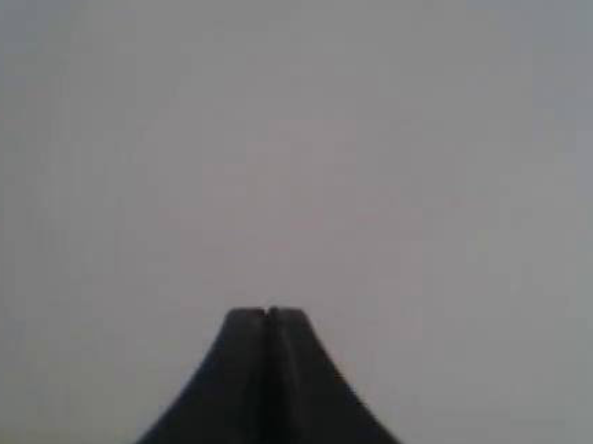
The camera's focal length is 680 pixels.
Looking at this photo, what's the depth of the spot at x=218, y=8?
Answer: About 0.434m.
What is the Euclidean distance between the spot at x=289, y=161 and the spot at x=289, y=375?
Answer: About 0.398m.
Where along the depth axis is the spot at x=120, y=81, counting from the camera?
Answer: About 0.459m.
Using depth, how far is the spot at x=372, y=418 from the spot at x=63, y=359?
Answer: About 0.562m.
